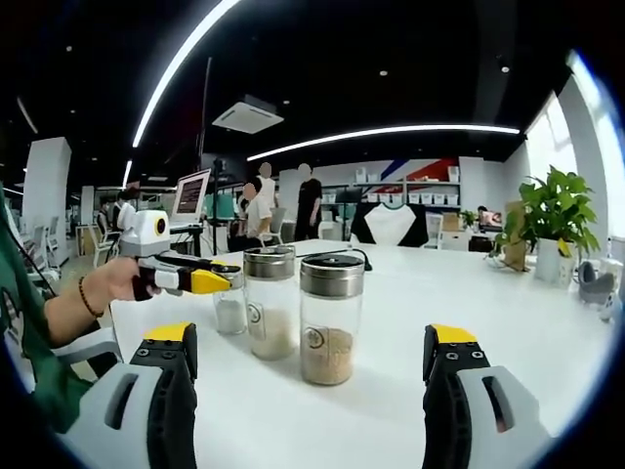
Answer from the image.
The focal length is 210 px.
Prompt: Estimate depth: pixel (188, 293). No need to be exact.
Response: 36 centimeters

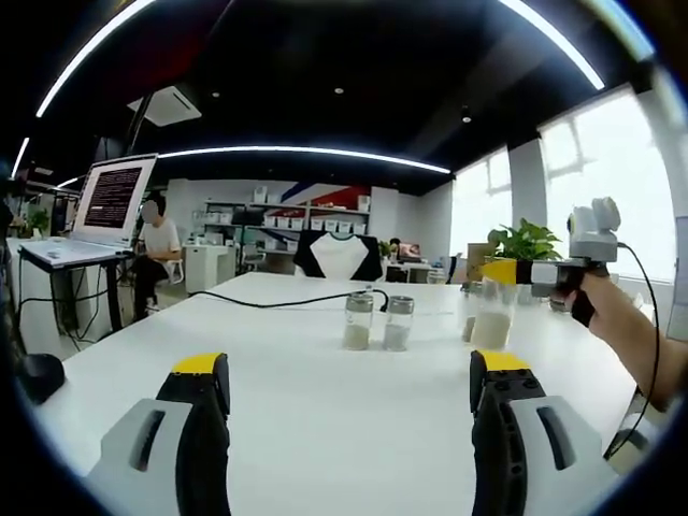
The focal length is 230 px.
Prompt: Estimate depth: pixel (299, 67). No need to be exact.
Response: 167 centimeters

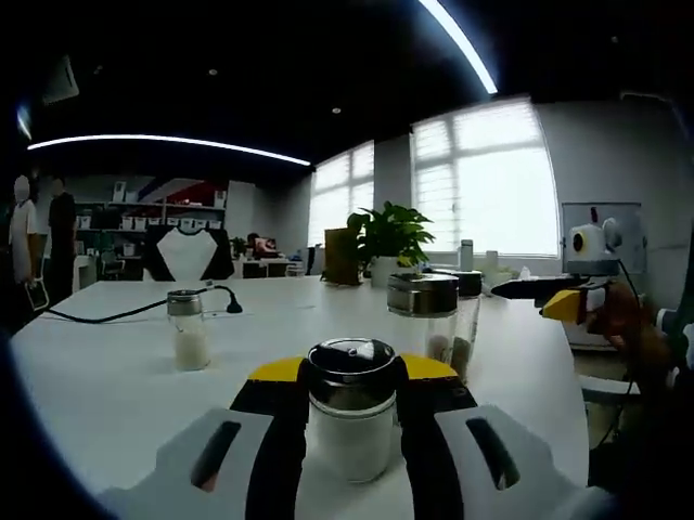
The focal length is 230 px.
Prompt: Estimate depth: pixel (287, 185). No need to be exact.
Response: 495 centimeters

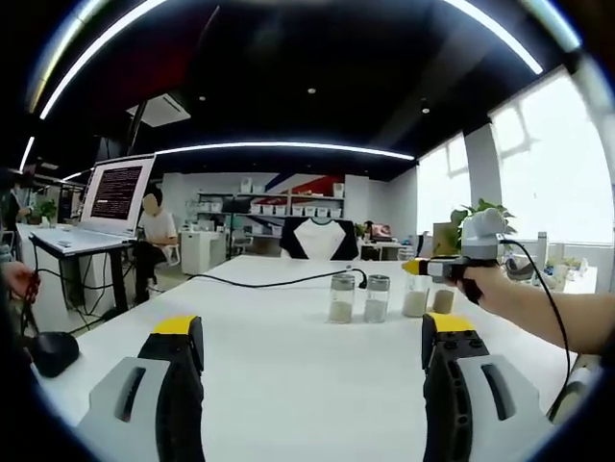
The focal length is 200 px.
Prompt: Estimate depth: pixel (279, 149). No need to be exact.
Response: 429 centimeters

